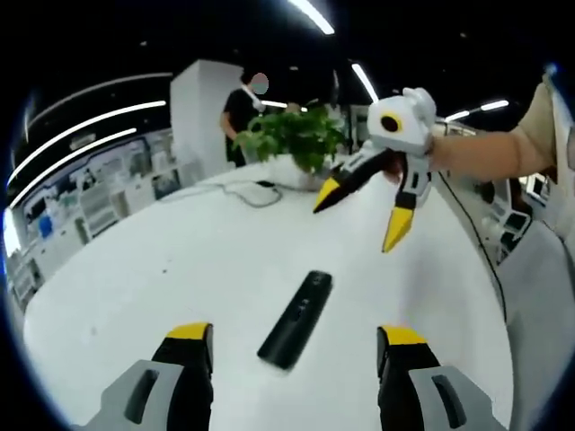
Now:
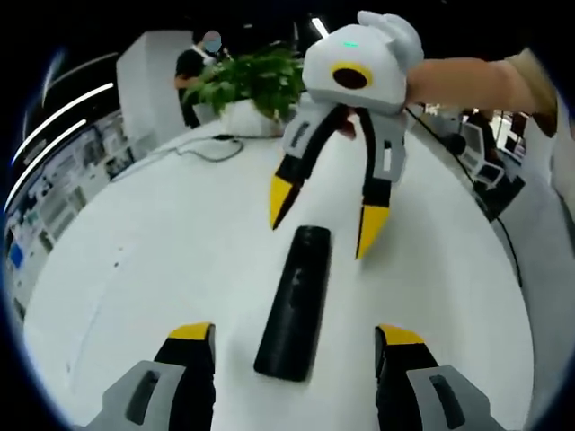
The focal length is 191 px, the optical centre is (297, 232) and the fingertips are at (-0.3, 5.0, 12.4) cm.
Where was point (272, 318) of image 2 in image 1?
[278, 327]
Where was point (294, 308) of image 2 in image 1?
[296, 322]
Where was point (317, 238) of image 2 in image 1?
[322, 279]
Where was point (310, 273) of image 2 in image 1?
[312, 302]
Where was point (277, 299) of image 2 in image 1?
[283, 316]
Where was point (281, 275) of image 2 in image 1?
[290, 301]
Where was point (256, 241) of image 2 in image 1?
[278, 275]
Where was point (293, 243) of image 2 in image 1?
[304, 282]
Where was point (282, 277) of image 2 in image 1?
[290, 303]
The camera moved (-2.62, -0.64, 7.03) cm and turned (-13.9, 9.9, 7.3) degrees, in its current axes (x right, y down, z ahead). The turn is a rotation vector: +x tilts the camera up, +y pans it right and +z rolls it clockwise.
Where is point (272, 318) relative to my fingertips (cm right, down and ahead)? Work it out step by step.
In image 1: (278, 327)
Lens distortion: too large to triangulate
Depth by eye ≈ 13.7 cm
Right of the camera ≈ -1.9 cm
Down from the camera ≈ 6.7 cm
Offset = (right, down, depth) − fingertips = (-1.9, 6.7, 13.7) − (-0.3, 5.0, 12.4) = (-1.6, 1.7, 1.3) cm
Is that point where the fingertips would close? maybe
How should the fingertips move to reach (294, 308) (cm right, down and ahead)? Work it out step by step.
In image 1: (296, 322)
Lens distortion: too large to triangulate
Depth by eye ≈ 14.3 cm
Right of the camera ≈ -0.2 cm
Down from the camera ≈ 6.0 cm
Offset = (right, down, depth) − fingertips = (-0.2, 6.0, 14.3) − (-0.3, 5.0, 12.4) = (0.1, 1.0, 1.9) cm
Is that point where the fingertips would close? no
